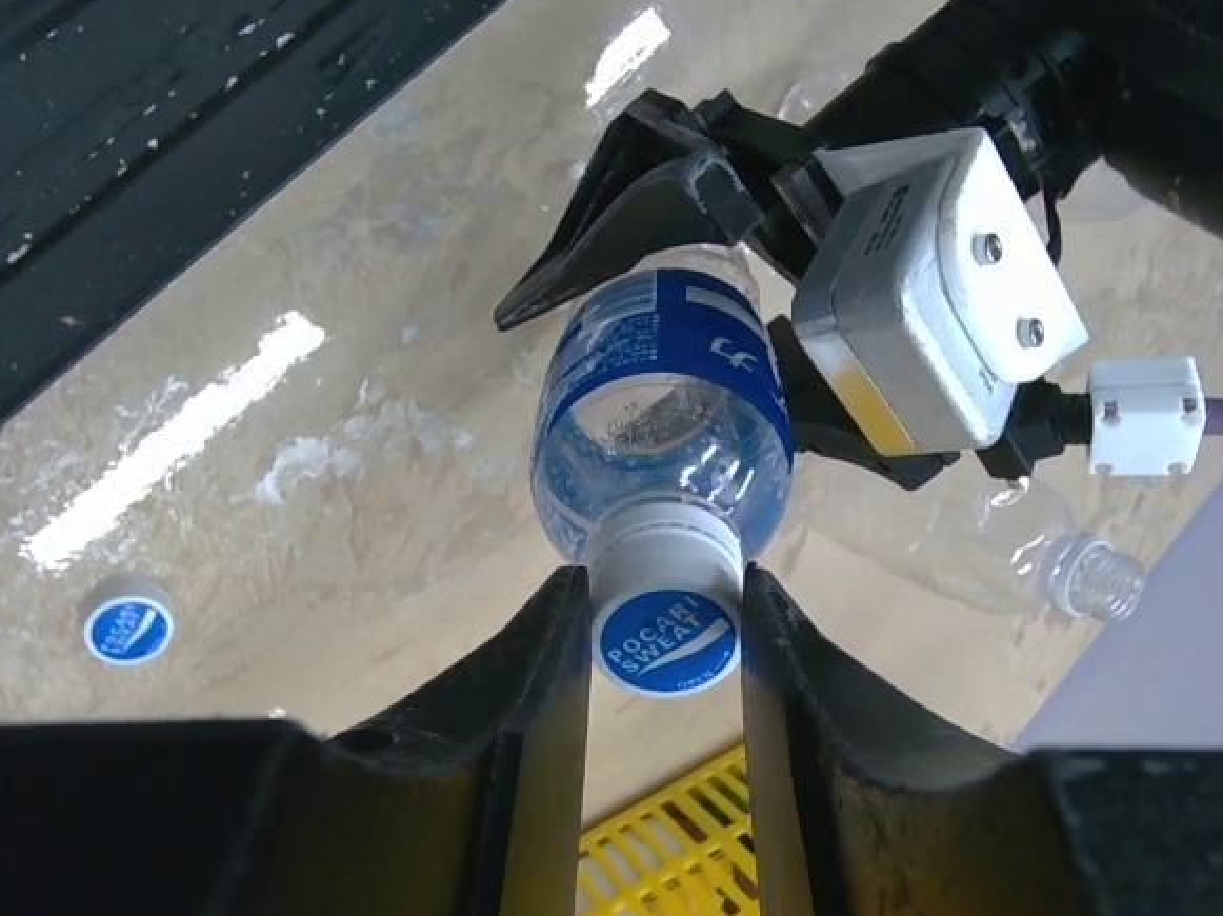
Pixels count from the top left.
need width of the label at x=668, y=641
(Unit: millimetres)
18mm
Distance of the label at x=668, y=641 from the lens?
(A) 140mm
(B) 232mm
A
Could a parallel gripper set to 20mm close around the labelled bottle at x=664, y=441?
(A) No
(B) Yes
A
Say the depth of the white-sided bottle cap at x=664, y=559.
(A) 78mm
(B) 141mm
B
